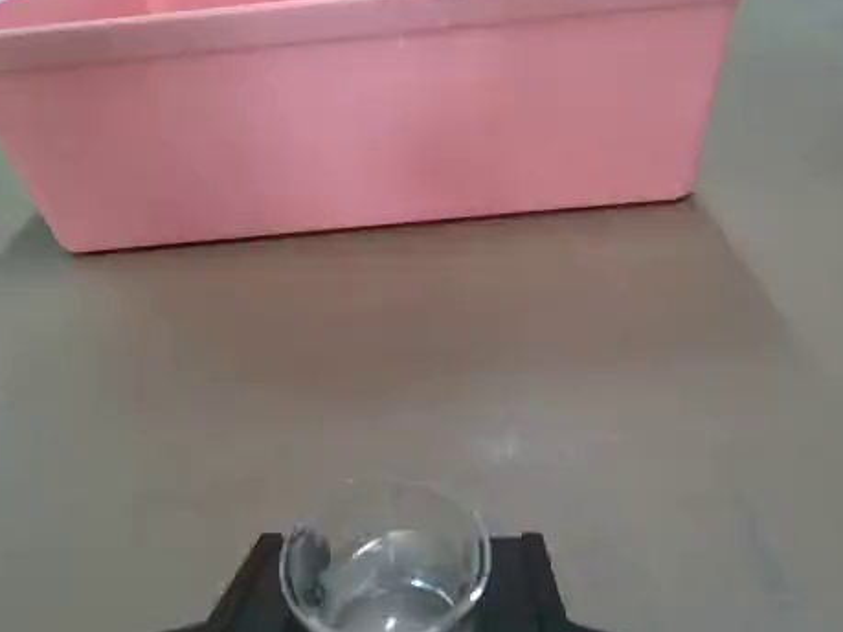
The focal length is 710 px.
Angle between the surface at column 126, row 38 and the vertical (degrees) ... 5
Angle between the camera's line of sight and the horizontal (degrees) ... 36
